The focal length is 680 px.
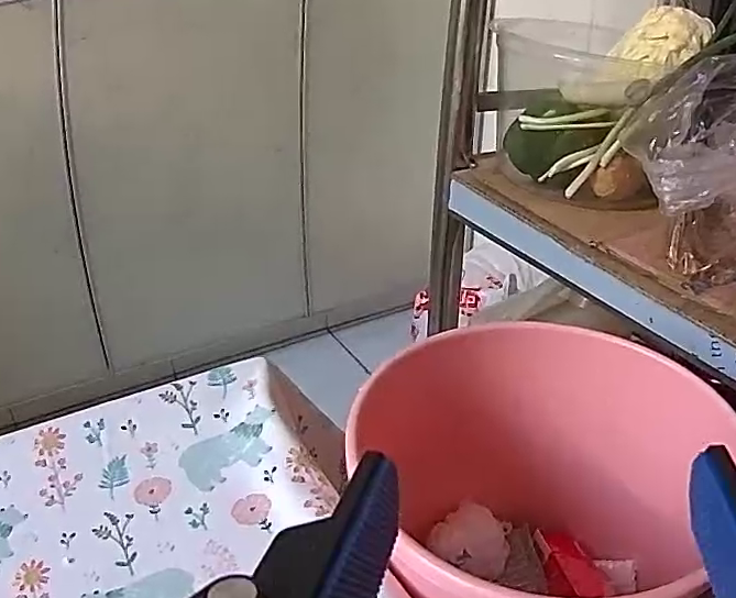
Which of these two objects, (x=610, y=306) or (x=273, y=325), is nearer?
(x=610, y=306)

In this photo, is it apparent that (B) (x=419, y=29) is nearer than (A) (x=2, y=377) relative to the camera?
No

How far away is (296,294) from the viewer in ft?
4.16

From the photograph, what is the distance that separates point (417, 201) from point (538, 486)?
0.89m

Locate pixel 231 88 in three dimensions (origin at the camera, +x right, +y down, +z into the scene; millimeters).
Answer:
(-227, -324, 1025)

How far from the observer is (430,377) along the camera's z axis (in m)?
0.42

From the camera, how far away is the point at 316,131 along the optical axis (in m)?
1.13

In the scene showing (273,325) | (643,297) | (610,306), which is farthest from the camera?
(273,325)

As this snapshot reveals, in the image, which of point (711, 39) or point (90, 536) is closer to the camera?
point (90, 536)

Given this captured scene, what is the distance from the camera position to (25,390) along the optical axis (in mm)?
1065

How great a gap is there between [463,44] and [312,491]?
0.48 m

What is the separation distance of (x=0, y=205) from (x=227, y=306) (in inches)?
17.79

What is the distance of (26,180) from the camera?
926mm

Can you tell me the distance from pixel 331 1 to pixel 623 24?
46.6 cm

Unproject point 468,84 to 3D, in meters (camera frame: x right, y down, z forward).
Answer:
(0.097, -0.222, 0.672)

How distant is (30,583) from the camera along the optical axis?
0.994ft

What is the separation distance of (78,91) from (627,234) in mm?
789

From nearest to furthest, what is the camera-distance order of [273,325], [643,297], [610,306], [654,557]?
1. [654,557]
2. [643,297]
3. [610,306]
4. [273,325]

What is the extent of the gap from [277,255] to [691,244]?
0.83 metres

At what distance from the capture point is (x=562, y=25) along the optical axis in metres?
0.68

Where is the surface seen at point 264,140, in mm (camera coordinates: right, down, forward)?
(-178, -257, 1095)

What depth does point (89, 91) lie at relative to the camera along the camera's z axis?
3.007 feet

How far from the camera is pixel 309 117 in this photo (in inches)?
43.82
